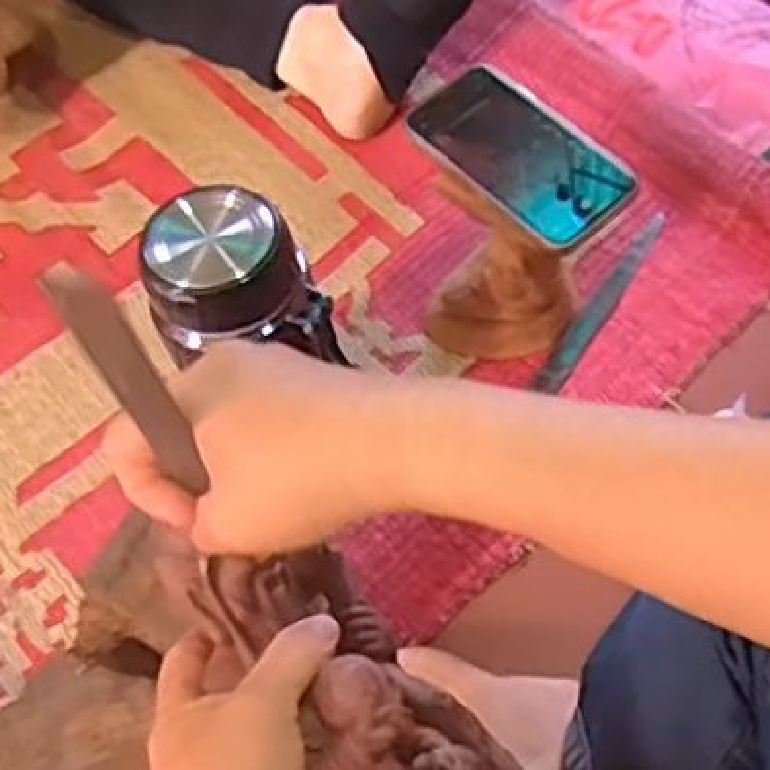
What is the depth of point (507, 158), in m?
0.69
